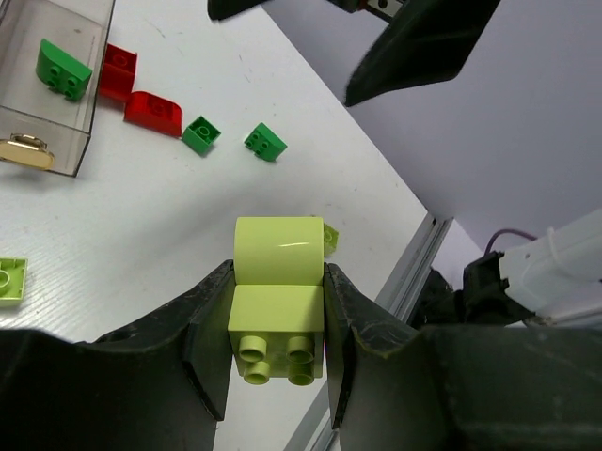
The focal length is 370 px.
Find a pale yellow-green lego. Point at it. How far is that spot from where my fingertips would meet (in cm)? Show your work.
Where the fingertips would meet: at (280, 270), depth ≈ 14.9 cm
Pale yellow-green lego: at (277, 319), depth ≈ 12.1 cm
Ahead = object depth - fingertip depth = 12.1 - 14.9 = -2.8 cm
Right of the fingertips ≈ 0.0 cm
Down from the fingertips ≈ 1.3 cm
Straight-line distance = √(ahead² + right² + down²) = √((-2.8)² + 0.0² + 1.3²) = 3.1 cm
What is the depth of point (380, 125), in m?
0.739
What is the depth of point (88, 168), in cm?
35.2
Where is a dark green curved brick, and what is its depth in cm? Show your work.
Location: (68, 75)
Edges: (50, 86), (70, 55)
Size in pixels = √((70 - 50)² + (86 - 55)²) = 37 px
Actual size ≈ 3.7 cm
Distance = focal length · actual size / size in pixels = 370 · 3.7 / 37 = 37.0 cm
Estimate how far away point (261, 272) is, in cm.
13.0
